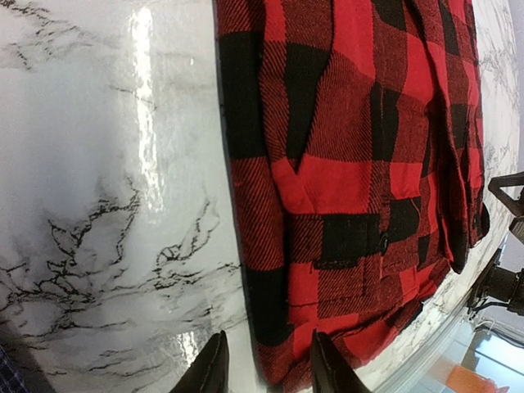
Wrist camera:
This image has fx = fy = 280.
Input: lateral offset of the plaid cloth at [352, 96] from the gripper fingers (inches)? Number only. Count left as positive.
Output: -1.2
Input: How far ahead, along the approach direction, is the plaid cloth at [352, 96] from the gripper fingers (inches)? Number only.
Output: 1.6
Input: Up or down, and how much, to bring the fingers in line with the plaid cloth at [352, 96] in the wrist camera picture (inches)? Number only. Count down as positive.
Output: -3.3
